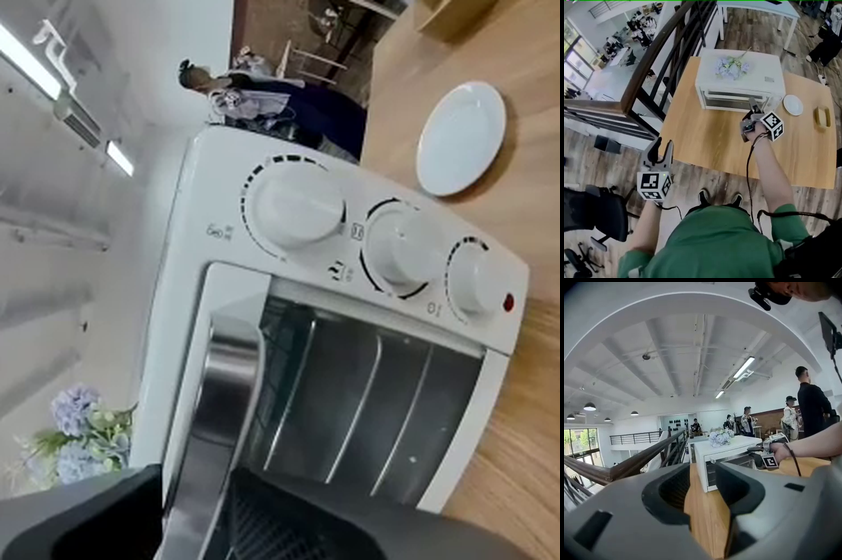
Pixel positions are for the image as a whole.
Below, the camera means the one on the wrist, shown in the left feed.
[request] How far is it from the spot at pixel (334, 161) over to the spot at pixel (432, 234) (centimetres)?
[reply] The spot at pixel (334, 161) and the spot at pixel (432, 234) are 6.2 cm apart.
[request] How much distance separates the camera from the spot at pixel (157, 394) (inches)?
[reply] The camera is separated from the spot at pixel (157, 394) by 4.8 in.
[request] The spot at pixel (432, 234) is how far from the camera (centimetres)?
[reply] Seen from the camera, the spot at pixel (432, 234) lies at a depth of 14.2 cm.
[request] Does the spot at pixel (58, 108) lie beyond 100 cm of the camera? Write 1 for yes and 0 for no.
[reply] 1
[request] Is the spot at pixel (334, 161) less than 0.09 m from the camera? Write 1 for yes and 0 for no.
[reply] 0
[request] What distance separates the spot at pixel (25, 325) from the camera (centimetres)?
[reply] From where the picture was taken, the spot at pixel (25, 325) is about 281.1 cm away.
